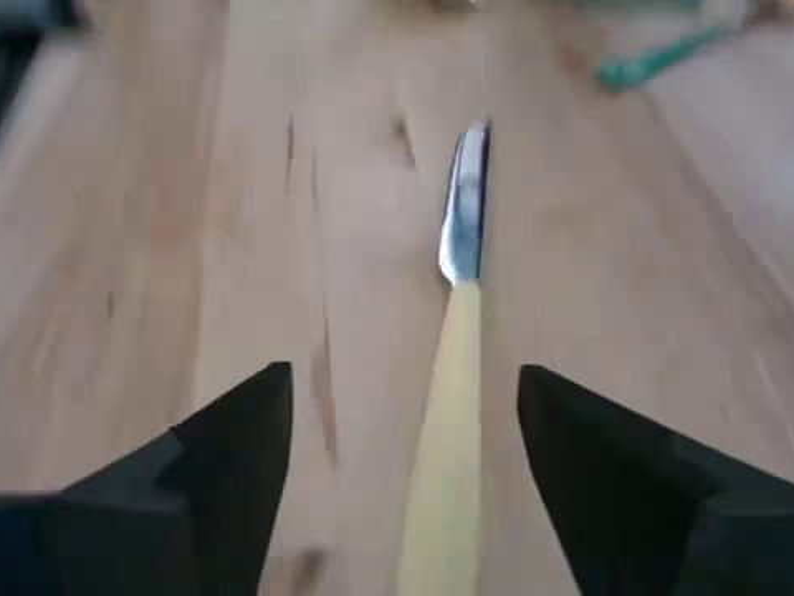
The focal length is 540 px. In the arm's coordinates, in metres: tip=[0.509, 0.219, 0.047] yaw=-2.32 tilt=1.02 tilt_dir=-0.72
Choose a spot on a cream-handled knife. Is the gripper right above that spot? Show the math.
Cream-handled knife: at (437, 571)
Where the gripper would land: (403, 484)
Gap right in the image ≈ 0.008 m
Gap up in the image ≈ -0.024 m
Image right, in the arm's axes = (cos(yaw), sin(yaw)) = (cos(-2.32), sin(-2.32)) = (-0.681, -0.732)
Image up, in the arm's axes = (-sin(yaw), cos(yaw)) = (0.732, -0.681)
Move = gap right · image right + gap up · image up = 0.008 · (-0.681, -0.732) + (-0.024) · (0.732, -0.681) = (-0.023, 0.010) m
New position = tip + move = (0.509, 0.219) + (-0.023, 0.010) = (0.486, 0.229) m
Distance to move = √((-0.023)² + 0.010²) = 0.025 m
Lined up (within 0.02 m)? 0.025 ≥ 0.02, so no
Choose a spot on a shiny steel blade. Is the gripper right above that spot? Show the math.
Shiny steel blade: at (467, 187)
Where the gripper would land: (403, 484)
Gap right in the image ≈ 0.034 m
Gap up in the image ≈ 0.128 m
Image right, in the arm's axes = (cos(yaw), sin(yaw)) = (cos(-2.32), sin(-2.32)) = (-0.681, -0.732)
Image up, in the arm's axes = (-sin(yaw), cos(yaw)) = (0.732, -0.681)
Move = gap right · image right + gap up · image up = 0.034 · (-0.681, -0.732) + 0.128 · (0.732, -0.681) = (0.071, -0.112) m
New position = tip + move = (0.509, 0.219) + (0.071, -0.112) = (0.580, 0.107) m
Distance to move = √(0.071² + (-0.112)²) = 0.133 m
Lined up (within 0.02 m)? 0.133 ≥ 0.02, so no
